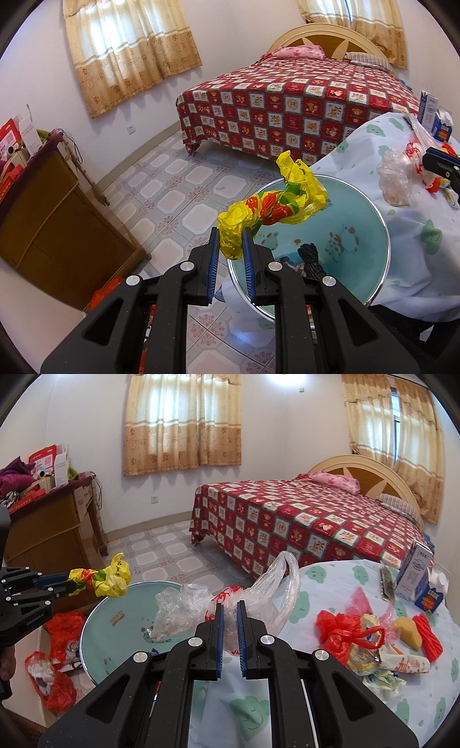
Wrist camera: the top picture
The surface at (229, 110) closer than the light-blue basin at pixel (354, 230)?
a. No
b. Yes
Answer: a. No
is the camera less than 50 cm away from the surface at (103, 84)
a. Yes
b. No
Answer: b. No
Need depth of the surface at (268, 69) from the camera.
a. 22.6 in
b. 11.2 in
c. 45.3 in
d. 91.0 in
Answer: c. 45.3 in
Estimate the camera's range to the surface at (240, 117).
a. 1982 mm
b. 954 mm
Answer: b. 954 mm
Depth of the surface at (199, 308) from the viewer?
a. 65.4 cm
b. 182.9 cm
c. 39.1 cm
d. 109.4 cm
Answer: a. 65.4 cm
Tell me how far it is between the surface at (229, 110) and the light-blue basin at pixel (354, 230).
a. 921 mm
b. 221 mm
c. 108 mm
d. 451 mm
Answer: a. 921 mm
